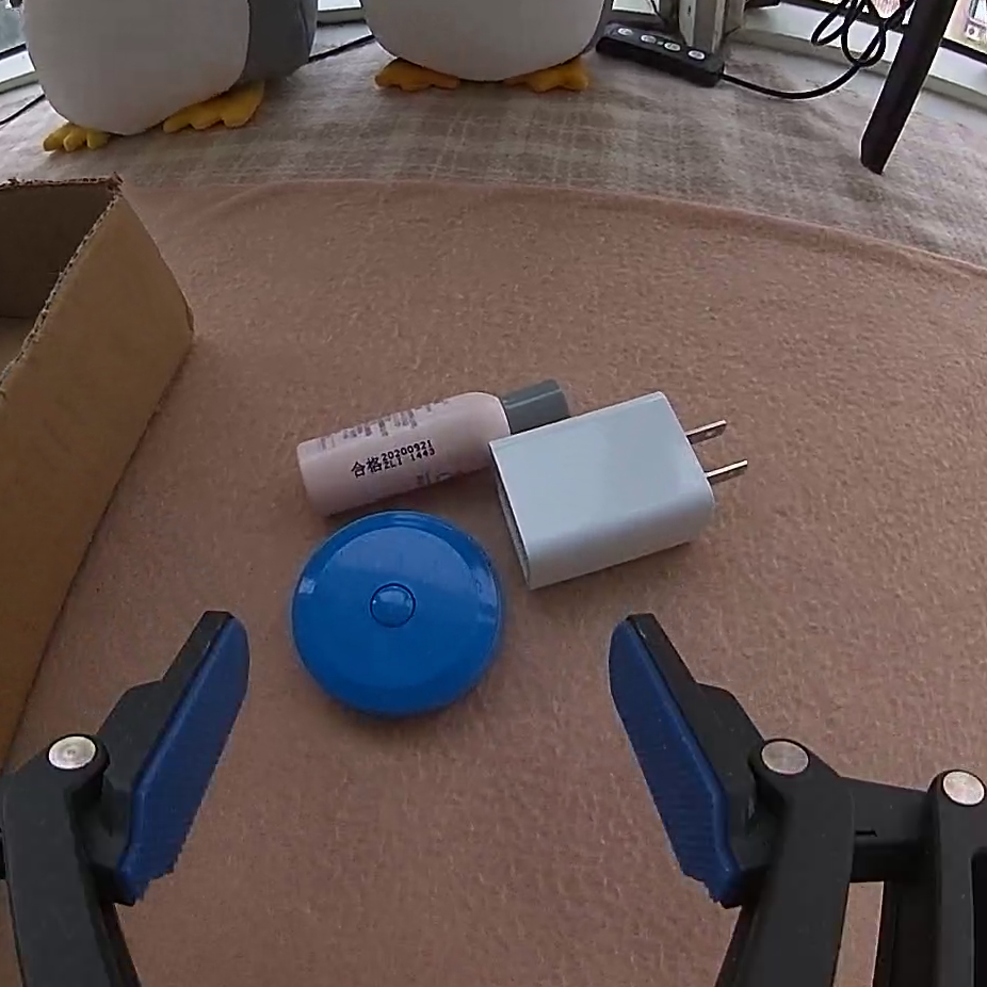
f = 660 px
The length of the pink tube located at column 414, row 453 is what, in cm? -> Lengthwise, the pink tube located at column 414, row 453 comes in at around 7.0 centimeters.
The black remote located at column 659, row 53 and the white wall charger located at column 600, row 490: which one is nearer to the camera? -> Of the black remote located at column 659, row 53 and the white wall charger located at column 600, row 490, the lower depth value goes to the white wall charger.
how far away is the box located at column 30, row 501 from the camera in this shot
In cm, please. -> From the lens, the box located at column 30, row 501 is about 14.7 centimeters away.
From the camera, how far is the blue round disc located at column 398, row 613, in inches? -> The z-distance from the camera to the blue round disc located at column 398, row 613 is 5.8 inches.
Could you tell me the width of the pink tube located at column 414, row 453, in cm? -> The pink tube located at column 414, row 453 has a width of 2.0 centimeters.
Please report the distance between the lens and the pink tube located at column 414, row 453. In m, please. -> The pink tube located at column 414, row 453 lies at roughly 0.164 meters from the camera.
